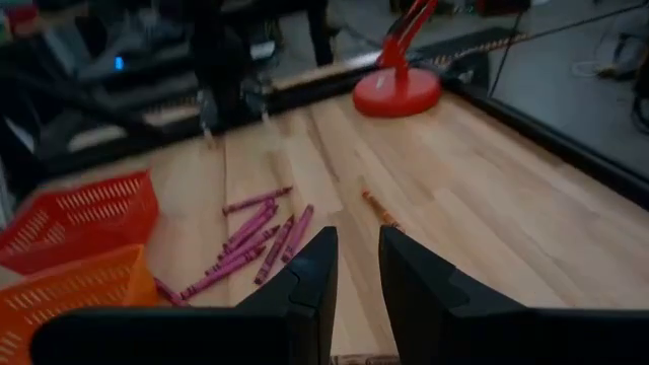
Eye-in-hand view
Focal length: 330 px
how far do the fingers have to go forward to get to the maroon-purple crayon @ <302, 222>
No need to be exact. 23 cm
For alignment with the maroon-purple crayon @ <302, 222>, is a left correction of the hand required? Yes
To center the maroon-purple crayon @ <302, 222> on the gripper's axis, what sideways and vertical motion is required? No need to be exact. 4 cm left, then 11 cm down
